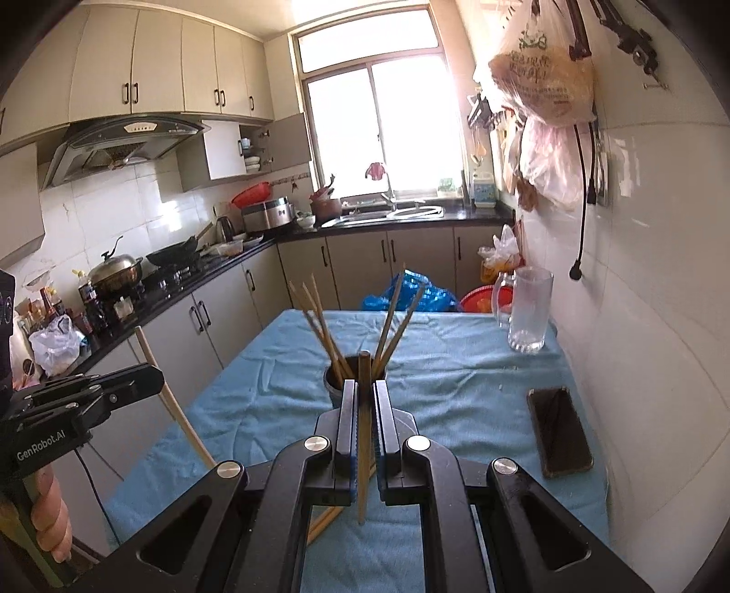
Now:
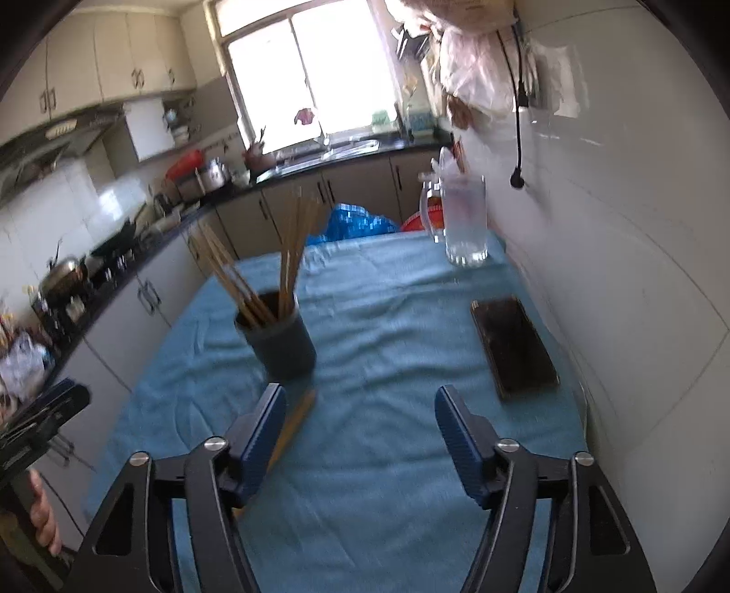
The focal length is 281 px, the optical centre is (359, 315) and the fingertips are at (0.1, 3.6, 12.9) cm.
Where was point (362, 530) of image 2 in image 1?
[416, 576]
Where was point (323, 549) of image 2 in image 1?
[378, 590]
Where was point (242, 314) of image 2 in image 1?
[333, 369]
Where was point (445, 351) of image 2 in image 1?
[502, 431]
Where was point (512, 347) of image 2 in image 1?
[557, 431]
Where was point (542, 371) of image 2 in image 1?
[580, 455]
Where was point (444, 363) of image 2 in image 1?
[500, 442]
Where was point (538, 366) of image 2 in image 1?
[577, 450]
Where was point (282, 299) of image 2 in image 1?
[375, 368]
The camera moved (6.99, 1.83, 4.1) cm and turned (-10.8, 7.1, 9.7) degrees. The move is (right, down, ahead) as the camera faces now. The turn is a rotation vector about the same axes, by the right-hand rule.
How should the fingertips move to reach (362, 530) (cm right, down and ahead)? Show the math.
Same point in image 1: (416, 576)
Lens distortion: too large to triangulate
Depth ≈ 20.1 cm
Right of the camera ≈ 0.2 cm
Down from the camera ≈ 19.7 cm
From the fingertips = (right, down, depth) - fingertips = (0.2, 19.7, 20.1) - (0.1, 3.6, 12.9) = (0.1, 16.1, 7.2) cm
If I closed now, would that point be between the fingertips? no
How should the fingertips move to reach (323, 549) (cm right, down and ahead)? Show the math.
Same point in image 1: (378, 590)
Lens distortion: too large to triangulate
Depth ≈ 18.9 cm
Right of the camera ≈ -3.3 cm
Down from the camera ≈ 21.6 cm
From the fingertips = (right, down, depth) - fingertips = (-3.3, 21.6, 18.9) - (0.1, 3.6, 12.9) = (-3.4, 18.0, 6.0) cm
If I closed now, would that point be between the fingertips? no
